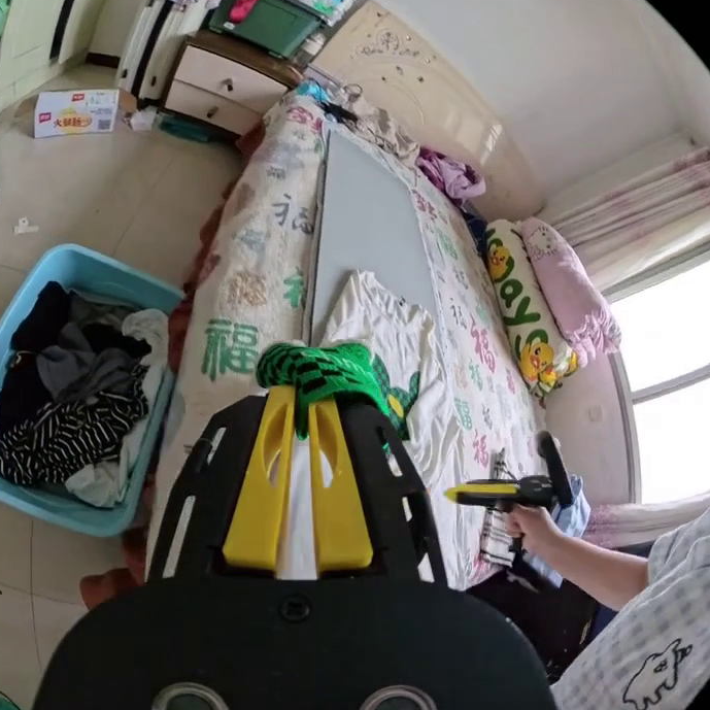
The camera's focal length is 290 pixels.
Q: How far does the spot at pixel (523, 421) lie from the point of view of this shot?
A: 130.1 cm.
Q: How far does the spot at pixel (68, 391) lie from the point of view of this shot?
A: 37.9 cm.
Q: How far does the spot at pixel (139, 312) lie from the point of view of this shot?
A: 55.8 cm.
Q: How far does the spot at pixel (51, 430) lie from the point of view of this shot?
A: 33.8 cm.
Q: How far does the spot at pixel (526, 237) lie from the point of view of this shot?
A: 153.6 cm.
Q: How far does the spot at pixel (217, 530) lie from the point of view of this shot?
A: 5.7 cm.
